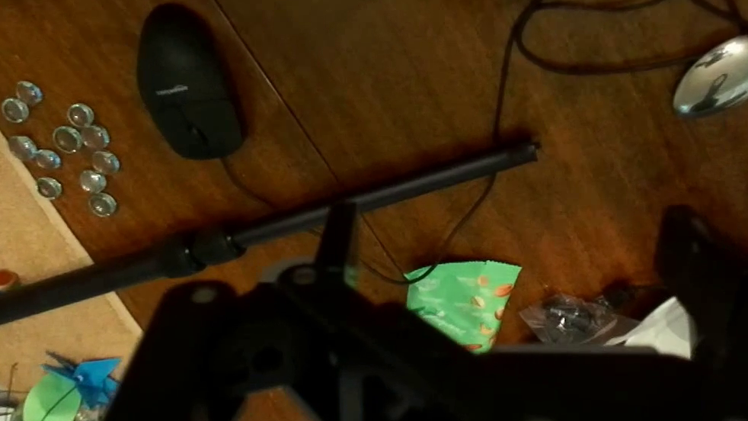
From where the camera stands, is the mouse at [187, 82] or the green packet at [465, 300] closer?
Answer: The mouse is closest.
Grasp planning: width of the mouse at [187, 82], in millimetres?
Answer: 61 mm
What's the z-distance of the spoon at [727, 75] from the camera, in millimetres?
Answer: Maybe 342 mm.
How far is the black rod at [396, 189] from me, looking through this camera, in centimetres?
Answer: It's about 38.3 cm away.
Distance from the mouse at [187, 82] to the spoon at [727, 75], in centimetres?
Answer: Roughly 34.0 cm in a straight line.
